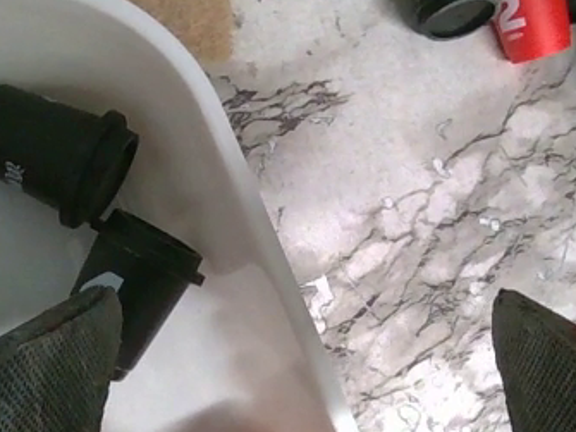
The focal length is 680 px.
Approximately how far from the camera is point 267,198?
0.237 meters

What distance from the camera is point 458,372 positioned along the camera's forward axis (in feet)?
0.823

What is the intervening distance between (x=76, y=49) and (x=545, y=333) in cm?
13.5

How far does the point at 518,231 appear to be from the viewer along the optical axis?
26.7cm

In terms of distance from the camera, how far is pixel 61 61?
0.184m

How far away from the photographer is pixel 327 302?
23.8 cm

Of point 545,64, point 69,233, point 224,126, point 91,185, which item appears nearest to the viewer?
point 224,126

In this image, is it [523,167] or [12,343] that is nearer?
[12,343]

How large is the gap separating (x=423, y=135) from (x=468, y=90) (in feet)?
0.096

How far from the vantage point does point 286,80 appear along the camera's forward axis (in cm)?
24.5

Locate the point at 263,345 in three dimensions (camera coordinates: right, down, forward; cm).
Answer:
(-0.7, 3.7, 19.2)

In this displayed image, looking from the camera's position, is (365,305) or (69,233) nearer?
(69,233)

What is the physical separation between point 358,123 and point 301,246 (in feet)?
0.171

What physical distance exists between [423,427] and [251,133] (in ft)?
0.405

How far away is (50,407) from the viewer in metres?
0.112

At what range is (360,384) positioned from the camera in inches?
9.37

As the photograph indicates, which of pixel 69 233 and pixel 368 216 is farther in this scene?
pixel 368 216

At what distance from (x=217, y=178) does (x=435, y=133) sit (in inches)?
4.68

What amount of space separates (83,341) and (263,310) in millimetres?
60

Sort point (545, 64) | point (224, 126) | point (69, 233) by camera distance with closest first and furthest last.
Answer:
point (224, 126)
point (69, 233)
point (545, 64)

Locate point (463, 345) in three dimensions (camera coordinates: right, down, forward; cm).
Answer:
(6.7, 4.9, 25.3)

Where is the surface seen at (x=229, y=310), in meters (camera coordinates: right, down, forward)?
(-0.018, 0.029, 0.207)

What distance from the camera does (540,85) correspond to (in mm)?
280
